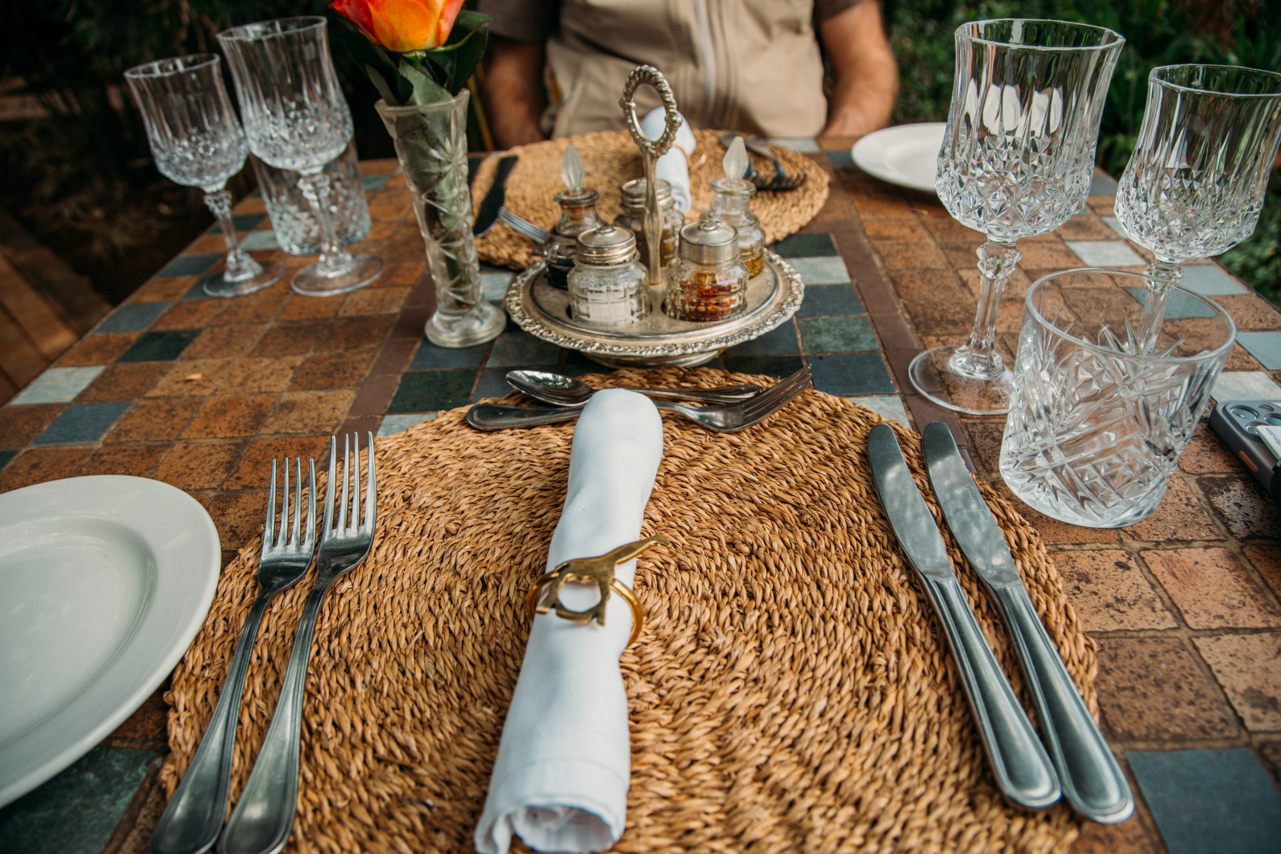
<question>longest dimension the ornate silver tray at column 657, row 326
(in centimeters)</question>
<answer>Approximately 16.4 centimeters.</answer>
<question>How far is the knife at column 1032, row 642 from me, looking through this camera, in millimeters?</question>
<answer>Approximately 351 millimeters.</answer>
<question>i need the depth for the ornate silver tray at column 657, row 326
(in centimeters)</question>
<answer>Approximately 53.1 centimeters.</answer>
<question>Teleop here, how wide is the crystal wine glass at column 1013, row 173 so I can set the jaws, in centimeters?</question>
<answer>Approximately 8.0 centimeters.</answer>
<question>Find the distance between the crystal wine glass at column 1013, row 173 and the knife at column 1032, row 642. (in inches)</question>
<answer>Approximately 10.2 inches.</answer>
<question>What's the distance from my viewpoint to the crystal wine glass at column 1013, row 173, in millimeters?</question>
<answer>Approximately 481 millimeters.</answer>
